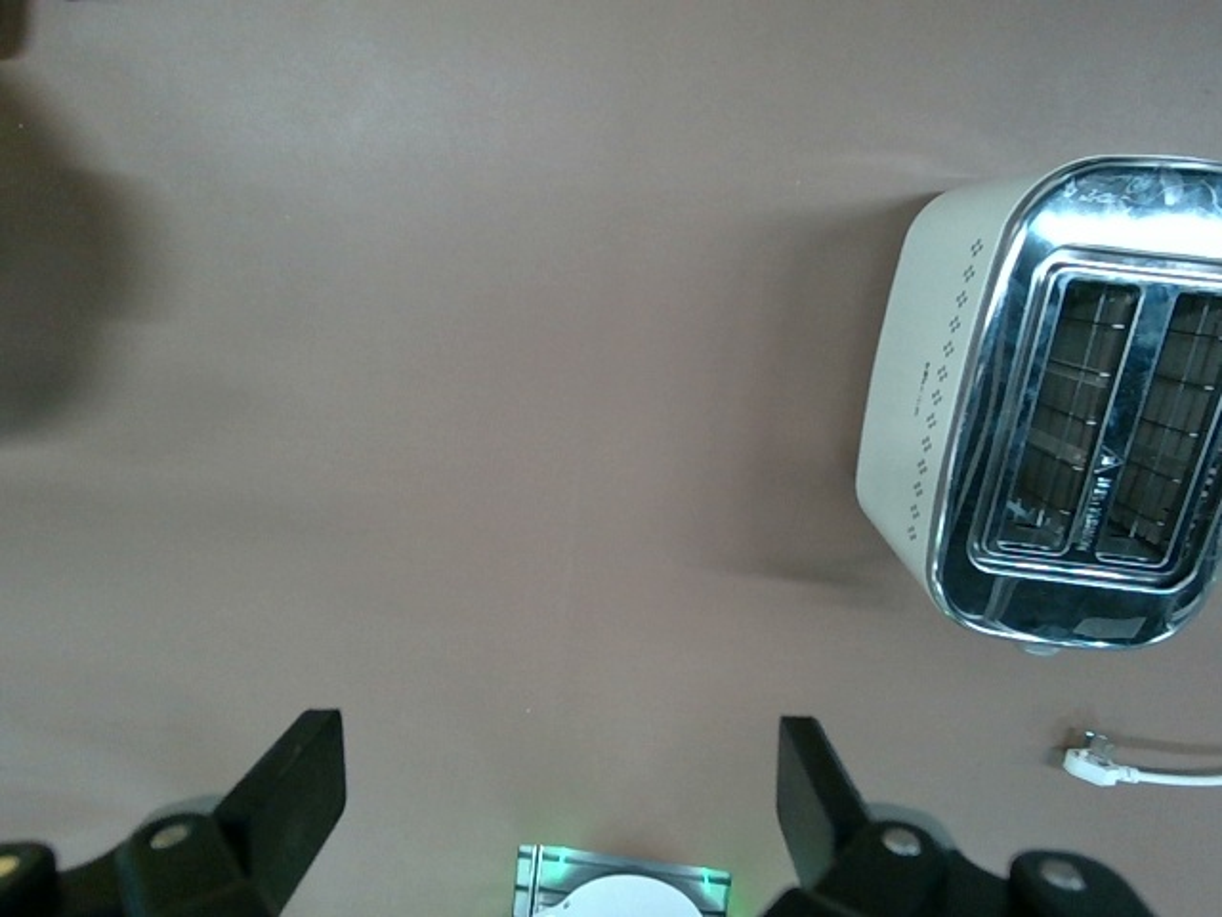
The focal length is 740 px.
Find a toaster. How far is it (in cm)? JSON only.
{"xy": [1037, 459], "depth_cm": 40.1}
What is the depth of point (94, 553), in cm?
61.9
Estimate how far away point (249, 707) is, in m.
0.653
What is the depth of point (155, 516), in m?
0.607
